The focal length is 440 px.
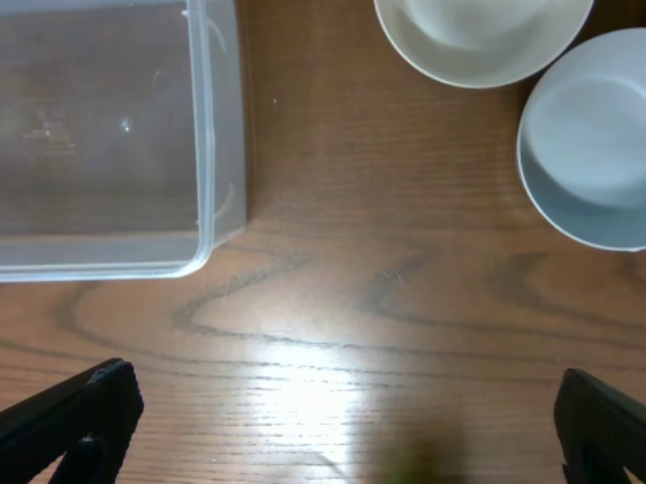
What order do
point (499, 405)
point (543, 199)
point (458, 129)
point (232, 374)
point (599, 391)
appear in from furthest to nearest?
point (232, 374) → point (499, 405) → point (458, 129) → point (543, 199) → point (599, 391)

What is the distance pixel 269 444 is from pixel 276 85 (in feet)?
0.864

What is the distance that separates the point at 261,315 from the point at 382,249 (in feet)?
0.329

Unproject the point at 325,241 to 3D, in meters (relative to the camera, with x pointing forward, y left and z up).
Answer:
(0.307, -0.002, 0.000)

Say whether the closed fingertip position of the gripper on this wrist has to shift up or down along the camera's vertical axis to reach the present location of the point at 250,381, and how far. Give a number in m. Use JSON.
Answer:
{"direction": "down", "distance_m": 0.070}

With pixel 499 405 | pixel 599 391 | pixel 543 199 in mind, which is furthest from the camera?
pixel 499 405

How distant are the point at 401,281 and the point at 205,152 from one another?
16.5 cm

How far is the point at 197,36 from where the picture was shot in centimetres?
19.7

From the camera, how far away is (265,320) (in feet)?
1.053

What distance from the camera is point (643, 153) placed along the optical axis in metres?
0.269

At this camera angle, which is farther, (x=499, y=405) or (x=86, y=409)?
(x=499, y=405)

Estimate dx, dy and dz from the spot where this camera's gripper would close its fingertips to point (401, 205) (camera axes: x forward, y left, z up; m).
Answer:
(0.202, -0.050, 0.060)

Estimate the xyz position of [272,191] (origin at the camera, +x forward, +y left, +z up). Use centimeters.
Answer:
(30.7, 3.5, 3.5)

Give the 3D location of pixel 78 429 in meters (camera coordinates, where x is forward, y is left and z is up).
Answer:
(0.080, 0.044, -0.034)

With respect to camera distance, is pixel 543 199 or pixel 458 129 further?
pixel 458 129

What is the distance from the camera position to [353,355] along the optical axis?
31.5 centimetres

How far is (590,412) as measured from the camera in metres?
0.076

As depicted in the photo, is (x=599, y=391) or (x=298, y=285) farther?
(x=298, y=285)

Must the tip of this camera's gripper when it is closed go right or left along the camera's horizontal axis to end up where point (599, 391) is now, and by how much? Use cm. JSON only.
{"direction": "right", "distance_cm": 4.6}

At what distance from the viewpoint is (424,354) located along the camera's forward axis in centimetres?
30.8

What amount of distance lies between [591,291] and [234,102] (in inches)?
10.68

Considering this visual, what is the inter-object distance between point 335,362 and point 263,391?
6.0 centimetres

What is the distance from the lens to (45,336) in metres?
0.348

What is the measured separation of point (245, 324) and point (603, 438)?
27.3 centimetres

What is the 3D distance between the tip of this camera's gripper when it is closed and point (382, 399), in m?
0.240

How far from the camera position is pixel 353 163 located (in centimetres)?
29.7

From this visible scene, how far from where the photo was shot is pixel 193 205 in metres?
0.314
